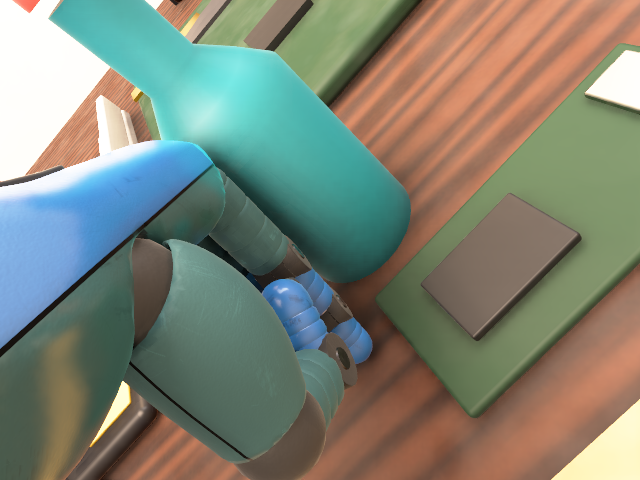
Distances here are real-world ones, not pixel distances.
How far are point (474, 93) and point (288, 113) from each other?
10.3 cm

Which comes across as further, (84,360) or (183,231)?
(183,231)

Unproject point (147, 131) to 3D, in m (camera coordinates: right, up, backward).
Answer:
(-0.185, 0.116, -0.499)

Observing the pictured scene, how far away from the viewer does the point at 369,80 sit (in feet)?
0.880

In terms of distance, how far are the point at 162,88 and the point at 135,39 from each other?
0.015 metres

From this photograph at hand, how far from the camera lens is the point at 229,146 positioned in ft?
0.468

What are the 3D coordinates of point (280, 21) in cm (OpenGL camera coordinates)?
(-2.9, 16.0, -34.1)

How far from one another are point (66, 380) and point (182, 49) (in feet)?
0.361

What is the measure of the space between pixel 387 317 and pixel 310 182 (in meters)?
0.061

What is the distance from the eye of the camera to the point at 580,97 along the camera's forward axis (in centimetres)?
16.6

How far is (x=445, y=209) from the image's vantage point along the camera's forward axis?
18.7cm

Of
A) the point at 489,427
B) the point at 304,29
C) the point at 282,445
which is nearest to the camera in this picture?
the point at 282,445

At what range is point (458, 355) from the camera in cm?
14.9

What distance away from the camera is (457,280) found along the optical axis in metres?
0.157

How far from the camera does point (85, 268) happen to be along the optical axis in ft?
0.223

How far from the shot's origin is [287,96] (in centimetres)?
14.8

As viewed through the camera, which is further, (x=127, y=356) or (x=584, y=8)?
(x=584, y=8)

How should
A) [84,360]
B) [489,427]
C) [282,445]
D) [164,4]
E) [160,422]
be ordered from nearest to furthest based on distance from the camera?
[84,360], [282,445], [489,427], [160,422], [164,4]

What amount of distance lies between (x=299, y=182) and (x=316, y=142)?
15mm

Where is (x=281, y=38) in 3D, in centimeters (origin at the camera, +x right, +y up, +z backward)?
(-2.8, 14.5, -33.5)

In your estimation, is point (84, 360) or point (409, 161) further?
point (409, 161)

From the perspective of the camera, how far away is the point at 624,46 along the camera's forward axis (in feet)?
0.538

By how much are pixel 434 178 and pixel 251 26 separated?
0.273m
